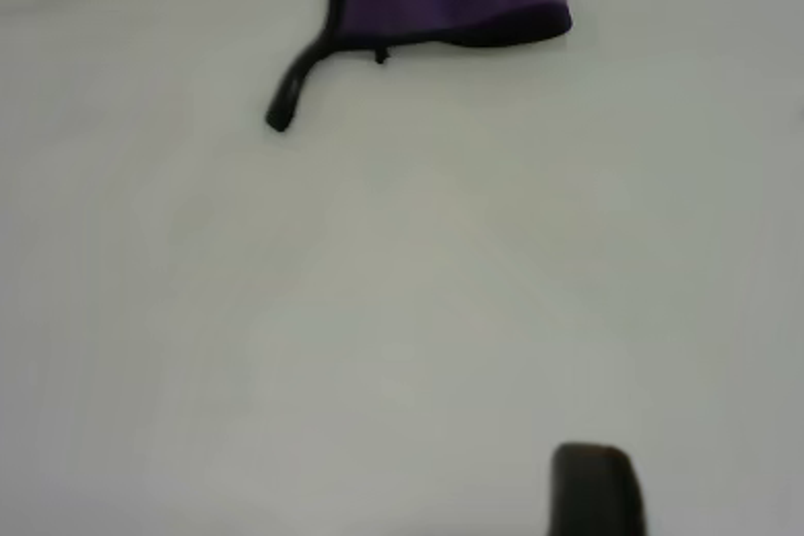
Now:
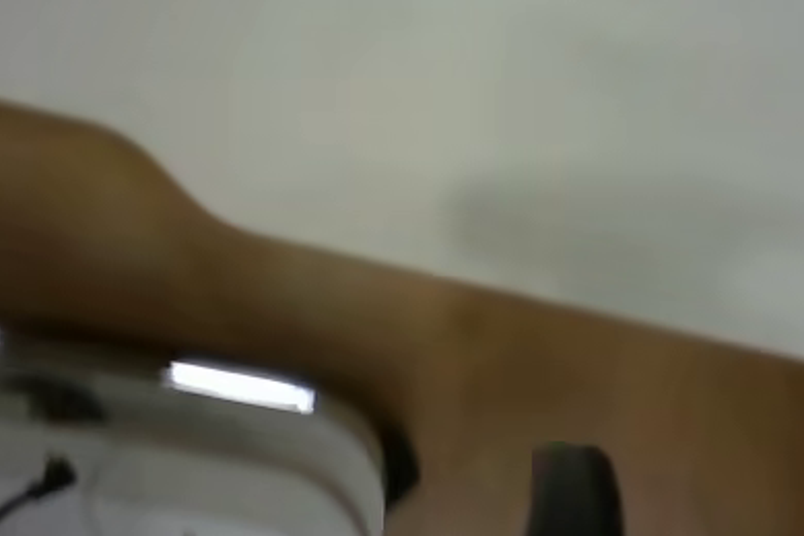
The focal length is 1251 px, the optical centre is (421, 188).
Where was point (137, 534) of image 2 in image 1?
out of view
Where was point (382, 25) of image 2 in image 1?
out of view
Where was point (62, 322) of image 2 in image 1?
out of view
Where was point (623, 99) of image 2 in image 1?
out of view
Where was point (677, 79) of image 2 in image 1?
out of view
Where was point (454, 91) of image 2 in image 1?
out of view
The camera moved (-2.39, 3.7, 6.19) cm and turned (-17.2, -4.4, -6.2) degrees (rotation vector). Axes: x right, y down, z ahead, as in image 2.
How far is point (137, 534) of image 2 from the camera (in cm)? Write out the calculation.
In image 1: out of view, so can't triangulate
Estimated depth ≈ 41.8 cm
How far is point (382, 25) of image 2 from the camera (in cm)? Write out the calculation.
In image 1: out of view, so can't triangulate
Estimated depth ≈ 44.2 cm
